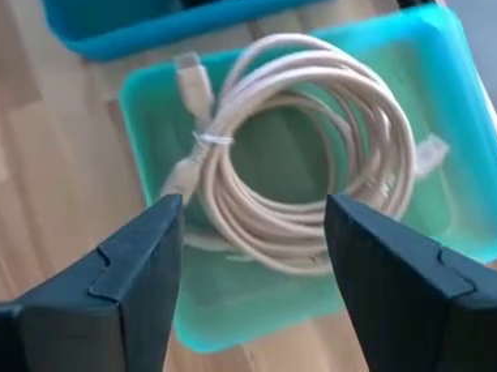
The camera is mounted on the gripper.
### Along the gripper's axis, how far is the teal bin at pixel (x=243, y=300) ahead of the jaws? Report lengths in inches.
6.7

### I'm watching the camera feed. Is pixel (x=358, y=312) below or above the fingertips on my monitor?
below

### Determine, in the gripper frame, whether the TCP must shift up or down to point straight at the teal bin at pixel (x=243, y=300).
down

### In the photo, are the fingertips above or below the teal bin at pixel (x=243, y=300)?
above

